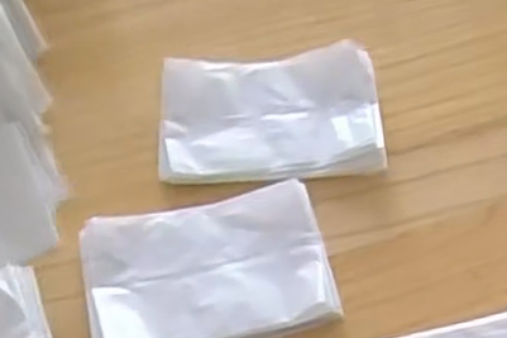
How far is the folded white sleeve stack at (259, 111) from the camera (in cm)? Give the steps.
Opposite edges: (159, 124), (380, 104)
Actual size ≈ 13.3 cm
Apparent size = √((380 − 159)² + (124 − 104)²) = 222 px
Focal length ≈ 950 px
Depth = focal length × actual size / apparent size = 950 × 13.3 / 222 = 56.9 cm
